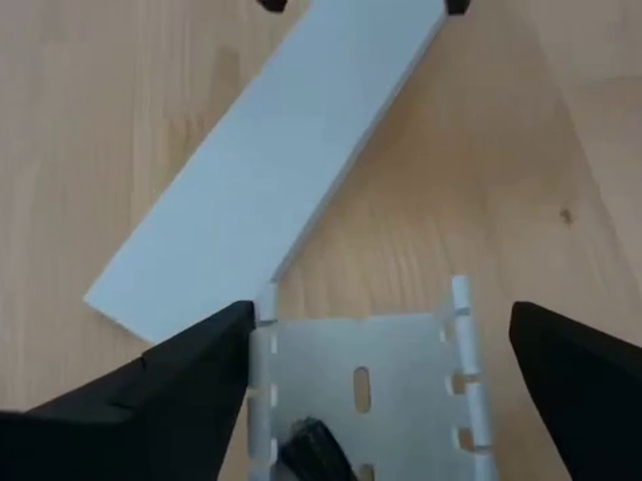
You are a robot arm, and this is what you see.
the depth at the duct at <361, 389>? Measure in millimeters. Its depth is about 131 mm.
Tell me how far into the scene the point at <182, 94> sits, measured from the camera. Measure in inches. Looks like 7.0 in.
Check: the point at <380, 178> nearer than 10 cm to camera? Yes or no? No
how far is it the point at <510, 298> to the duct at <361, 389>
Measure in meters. Roughly 0.058 m in a straight line.
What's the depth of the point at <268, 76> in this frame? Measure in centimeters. I'd estimate 17.0 cm.
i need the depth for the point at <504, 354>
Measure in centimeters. 13.4 cm from the camera.
